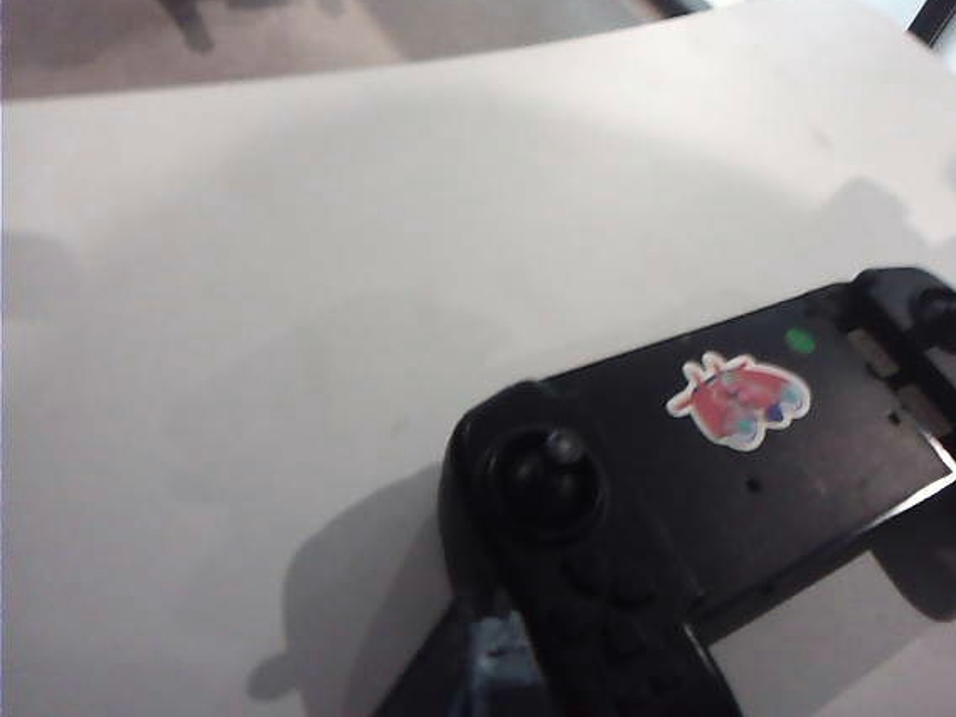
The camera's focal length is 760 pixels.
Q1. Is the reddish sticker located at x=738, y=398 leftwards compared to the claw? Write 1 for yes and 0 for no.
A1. 0

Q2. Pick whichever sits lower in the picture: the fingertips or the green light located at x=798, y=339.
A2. the fingertips

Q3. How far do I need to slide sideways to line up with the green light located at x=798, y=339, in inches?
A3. right by 3.7 inches

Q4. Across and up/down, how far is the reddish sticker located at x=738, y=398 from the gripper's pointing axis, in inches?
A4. right by 2.6 inches and down by 2.4 inches

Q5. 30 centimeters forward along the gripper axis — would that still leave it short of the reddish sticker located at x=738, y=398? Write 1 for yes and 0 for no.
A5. 0

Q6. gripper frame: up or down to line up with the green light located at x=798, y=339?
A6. down

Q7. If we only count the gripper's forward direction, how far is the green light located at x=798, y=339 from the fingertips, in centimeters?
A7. about 16.5 centimeters

